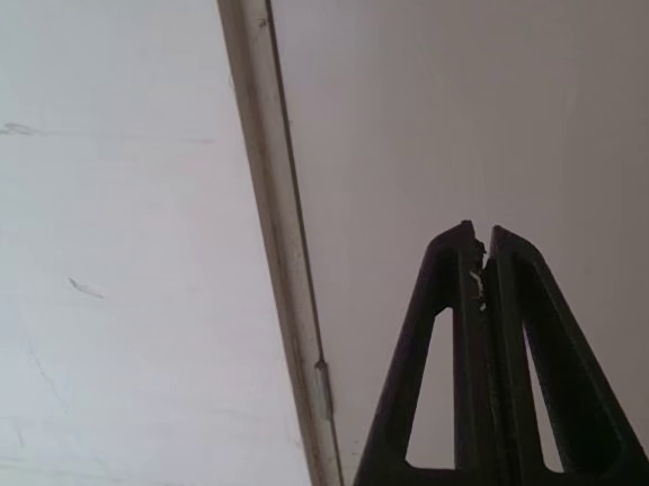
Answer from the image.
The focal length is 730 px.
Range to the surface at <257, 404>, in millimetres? 945 millimetres
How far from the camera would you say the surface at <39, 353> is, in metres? 0.966 metres
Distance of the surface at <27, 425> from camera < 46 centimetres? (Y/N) N
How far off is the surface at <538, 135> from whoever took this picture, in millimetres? 651 millimetres
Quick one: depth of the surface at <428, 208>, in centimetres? 72.9 centimetres
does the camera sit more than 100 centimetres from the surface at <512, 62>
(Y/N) N
